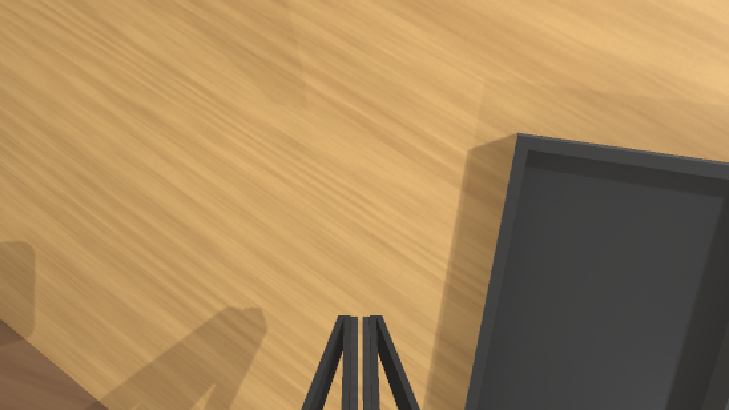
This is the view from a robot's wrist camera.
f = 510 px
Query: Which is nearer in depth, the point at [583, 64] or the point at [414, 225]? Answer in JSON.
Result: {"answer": "point at [583, 64]"}
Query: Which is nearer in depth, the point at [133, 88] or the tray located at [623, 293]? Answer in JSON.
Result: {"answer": "tray located at [623, 293]"}
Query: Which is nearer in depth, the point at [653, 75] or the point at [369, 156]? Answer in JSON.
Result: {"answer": "point at [653, 75]"}
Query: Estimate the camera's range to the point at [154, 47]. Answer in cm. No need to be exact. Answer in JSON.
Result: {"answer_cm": 19}
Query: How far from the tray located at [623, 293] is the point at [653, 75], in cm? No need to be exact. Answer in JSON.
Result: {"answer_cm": 6}
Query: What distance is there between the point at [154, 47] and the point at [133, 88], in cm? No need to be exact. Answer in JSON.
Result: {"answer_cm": 2}
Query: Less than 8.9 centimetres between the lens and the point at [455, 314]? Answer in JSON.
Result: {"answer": false}
